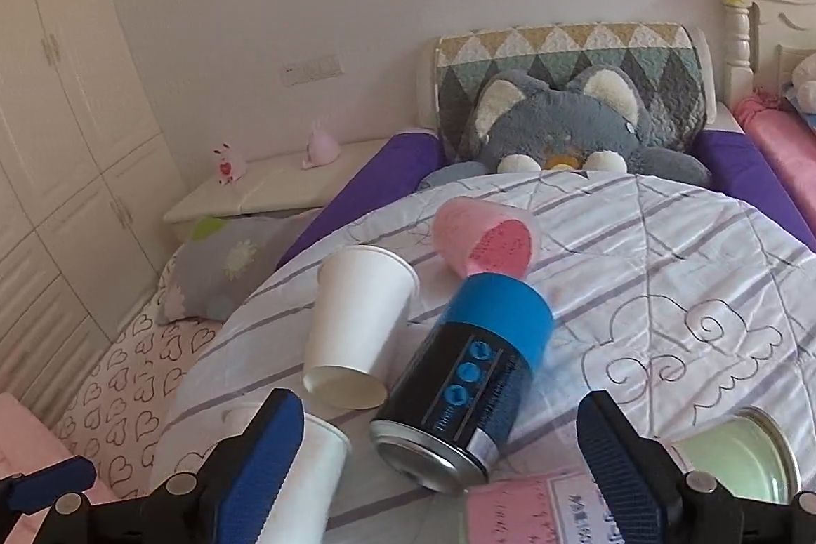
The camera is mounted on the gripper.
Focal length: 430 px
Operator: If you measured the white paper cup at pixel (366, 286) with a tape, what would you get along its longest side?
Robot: Roughly 104 mm.
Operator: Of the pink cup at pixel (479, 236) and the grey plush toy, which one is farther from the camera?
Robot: The grey plush toy is deeper.
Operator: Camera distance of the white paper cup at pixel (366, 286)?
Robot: The camera is 263 mm from the white paper cup at pixel (366, 286).
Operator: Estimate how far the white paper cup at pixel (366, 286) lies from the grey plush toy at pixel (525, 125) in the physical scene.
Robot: About 711 mm apart.
